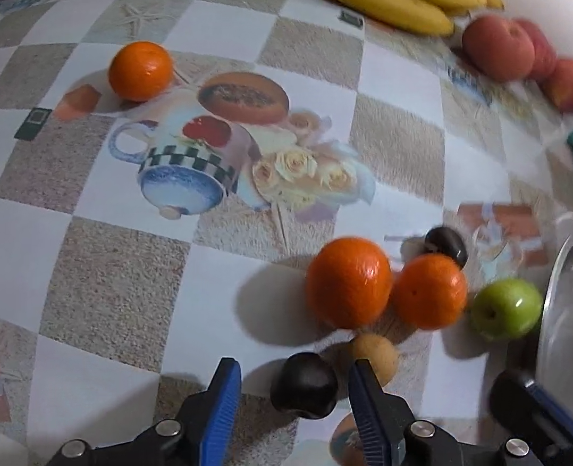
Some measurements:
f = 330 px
viewer distance to point (101,184) (cm) = 15
point (309,118) z distance from camera (cm) = 18
camera-nearest of point (281,170) and point (263,391) = point (263,391)
